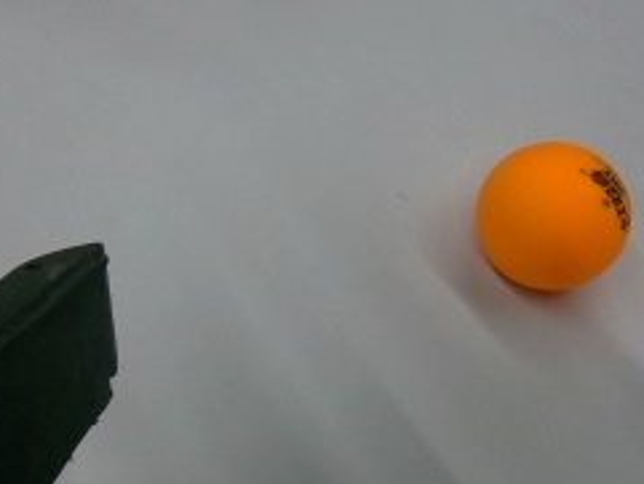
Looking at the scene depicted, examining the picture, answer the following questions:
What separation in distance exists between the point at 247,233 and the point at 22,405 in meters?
0.110

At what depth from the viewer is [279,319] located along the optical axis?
159 mm

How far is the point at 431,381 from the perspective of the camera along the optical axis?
152 mm

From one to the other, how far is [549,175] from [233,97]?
0.111 meters

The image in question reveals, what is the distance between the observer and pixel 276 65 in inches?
8.33

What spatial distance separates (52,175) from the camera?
182mm

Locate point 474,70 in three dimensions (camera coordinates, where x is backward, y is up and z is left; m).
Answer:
(-0.213, 0.064, -0.057)

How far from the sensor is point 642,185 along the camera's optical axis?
188mm

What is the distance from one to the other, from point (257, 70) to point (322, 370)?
4.47 inches

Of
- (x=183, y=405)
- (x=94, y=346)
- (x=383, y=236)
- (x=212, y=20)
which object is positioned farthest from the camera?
(x=212, y=20)

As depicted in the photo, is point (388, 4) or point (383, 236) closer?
point (383, 236)

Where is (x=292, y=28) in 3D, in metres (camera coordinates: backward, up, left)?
(-0.222, 0.082, 0.011)

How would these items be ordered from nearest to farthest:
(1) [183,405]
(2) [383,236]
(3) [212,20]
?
(1) [183,405] < (2) [383,236] < (3) [212,20]

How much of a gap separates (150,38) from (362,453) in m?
0.165

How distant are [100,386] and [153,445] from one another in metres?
0.067

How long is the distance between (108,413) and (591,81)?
197 millimetres

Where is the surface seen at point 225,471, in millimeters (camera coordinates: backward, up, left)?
(-139, -55, 23)

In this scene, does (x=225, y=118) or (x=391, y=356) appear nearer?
(x=391, y=356)

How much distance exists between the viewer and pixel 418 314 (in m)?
0.161

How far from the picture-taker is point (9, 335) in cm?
6.4

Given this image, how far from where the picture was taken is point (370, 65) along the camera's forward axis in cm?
21.3

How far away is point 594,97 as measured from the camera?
0.209 meters

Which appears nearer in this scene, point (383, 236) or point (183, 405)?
point (183, 405)
